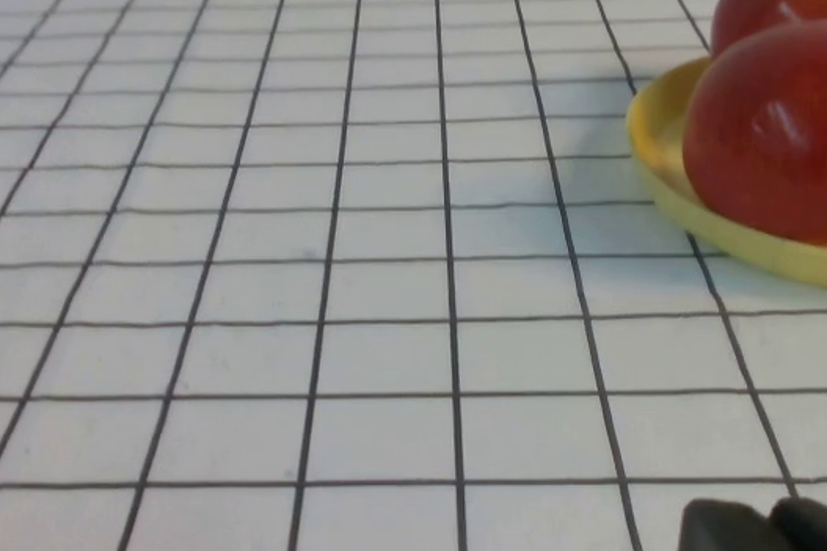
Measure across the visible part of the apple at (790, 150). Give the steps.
Real size ≈ 7.4 cm
Edge pixels: (790, 25), (790, 237)
Size in the image = 237 − 25 = 212 px
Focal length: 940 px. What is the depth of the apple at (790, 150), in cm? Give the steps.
Distance = focal length × real size ÷ size in the image = 940 × 7.4 ÷ 212 = 32.8 cm
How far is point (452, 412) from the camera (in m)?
0.310
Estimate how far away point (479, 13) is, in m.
0.553
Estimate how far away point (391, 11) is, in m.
0.563
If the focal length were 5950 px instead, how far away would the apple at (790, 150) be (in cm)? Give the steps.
Distance = focal length × real size ÷ size in the image = 5950 × 7.4 ÷ 212 = 207.7 cm
